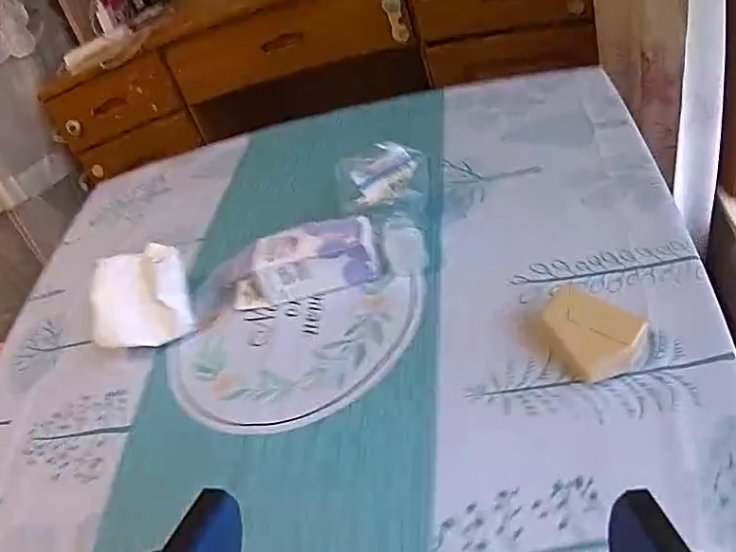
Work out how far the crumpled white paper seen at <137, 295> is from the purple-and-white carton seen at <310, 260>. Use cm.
14.2 cm

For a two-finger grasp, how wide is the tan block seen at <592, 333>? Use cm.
I'd estimate 6.0 cm.

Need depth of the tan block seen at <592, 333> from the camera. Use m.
It's about 0.316 m away.

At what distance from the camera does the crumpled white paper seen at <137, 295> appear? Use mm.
I'd estimate 406 mm.

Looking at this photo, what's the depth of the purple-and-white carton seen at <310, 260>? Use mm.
I'd estimate 402 mm.

